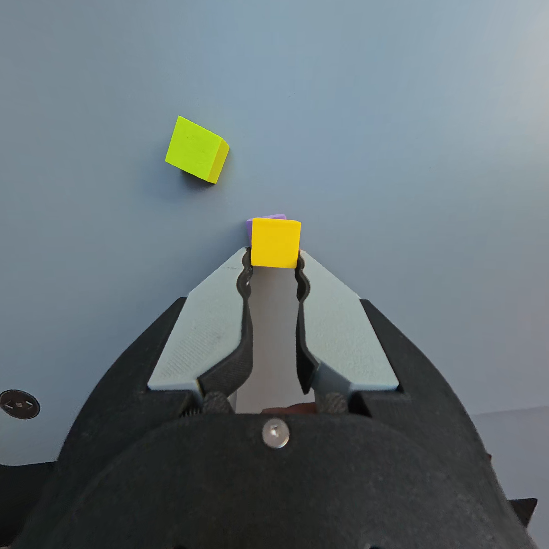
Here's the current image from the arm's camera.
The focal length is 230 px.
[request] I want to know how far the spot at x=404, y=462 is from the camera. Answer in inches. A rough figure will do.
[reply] 2 inches
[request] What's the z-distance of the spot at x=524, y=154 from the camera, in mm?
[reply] 159 millimeters
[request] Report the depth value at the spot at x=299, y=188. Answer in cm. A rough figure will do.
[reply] 16 centimeters
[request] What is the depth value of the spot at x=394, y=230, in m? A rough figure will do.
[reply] 0.17 meters
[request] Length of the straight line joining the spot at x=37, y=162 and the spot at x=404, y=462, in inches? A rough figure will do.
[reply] 9 inches
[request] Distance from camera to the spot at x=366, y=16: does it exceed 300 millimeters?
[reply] no
